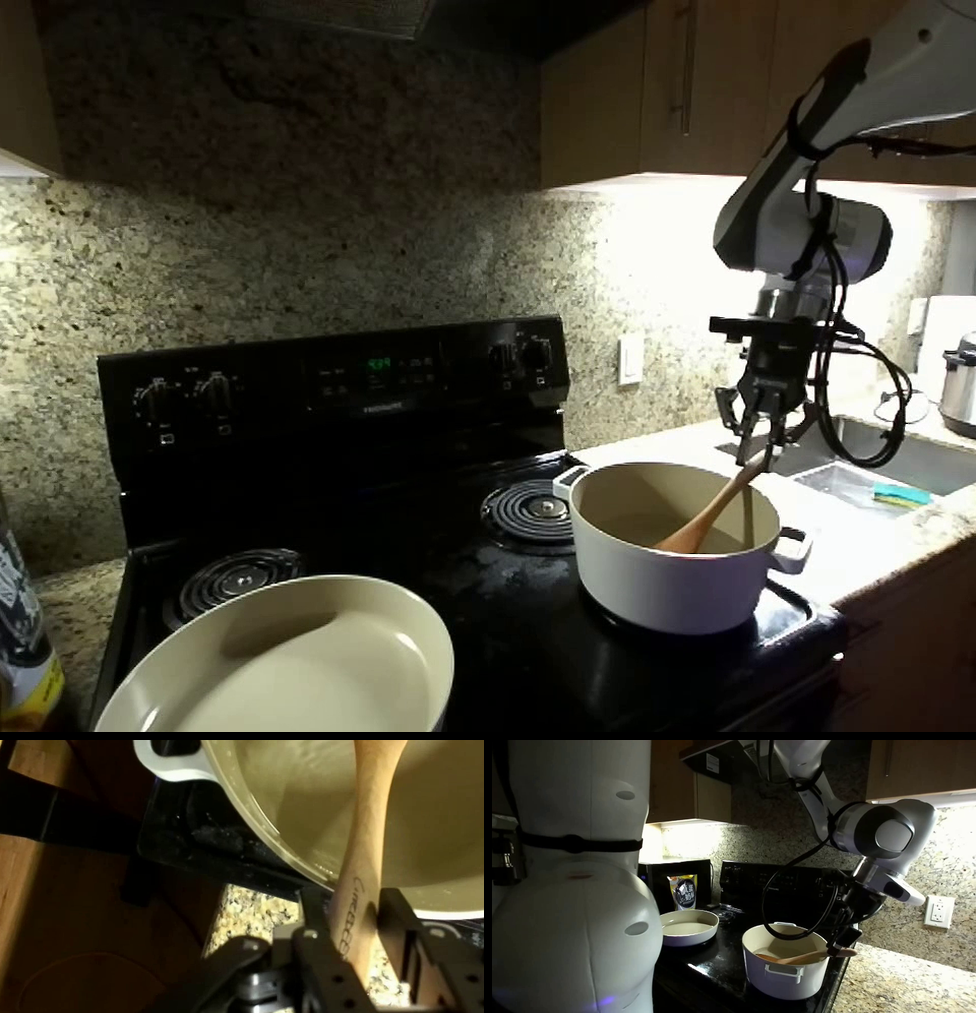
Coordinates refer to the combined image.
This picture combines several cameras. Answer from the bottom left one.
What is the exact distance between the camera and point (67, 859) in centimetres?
125.0

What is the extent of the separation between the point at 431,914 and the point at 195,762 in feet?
0.440

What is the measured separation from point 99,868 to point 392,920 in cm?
118.1

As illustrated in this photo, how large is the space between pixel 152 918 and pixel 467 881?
1.051 meters

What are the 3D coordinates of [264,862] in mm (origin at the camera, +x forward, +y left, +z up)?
(312, -17, 10)

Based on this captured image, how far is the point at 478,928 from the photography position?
0.969ft

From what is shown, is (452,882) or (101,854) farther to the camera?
(101,854)

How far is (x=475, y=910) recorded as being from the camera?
187 millimetres

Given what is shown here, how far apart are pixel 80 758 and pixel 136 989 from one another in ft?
2.218

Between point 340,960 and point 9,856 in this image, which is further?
point 9,856

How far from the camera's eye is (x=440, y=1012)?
92mm

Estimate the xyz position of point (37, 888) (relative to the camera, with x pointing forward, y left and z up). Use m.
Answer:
(1.265, 0.593, -0.034)

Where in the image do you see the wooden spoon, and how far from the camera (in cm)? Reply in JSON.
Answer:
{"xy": [371, 799], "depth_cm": 18.1}

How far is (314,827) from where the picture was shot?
0.887 feet

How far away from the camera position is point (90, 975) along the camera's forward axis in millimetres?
1238

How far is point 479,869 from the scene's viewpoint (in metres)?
0.256

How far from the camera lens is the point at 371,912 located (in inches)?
6.35

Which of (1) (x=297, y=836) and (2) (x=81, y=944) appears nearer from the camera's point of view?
(1) (x=297, y=836)
